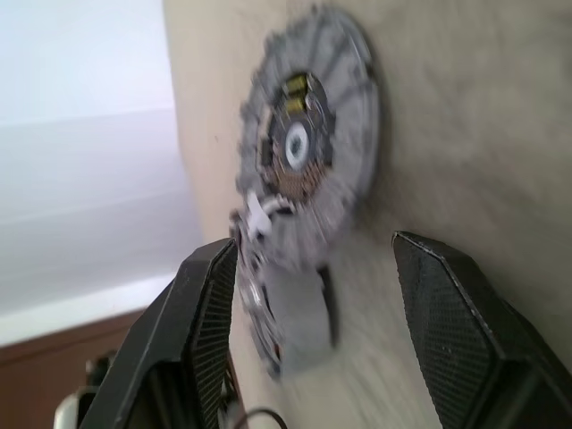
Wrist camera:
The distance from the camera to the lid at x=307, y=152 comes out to 123 millimetres.
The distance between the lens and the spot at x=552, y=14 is 61 millimetres.
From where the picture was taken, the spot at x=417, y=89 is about 88 millimetres away.
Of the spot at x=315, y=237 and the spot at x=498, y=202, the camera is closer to the spot at x=498, y=202.
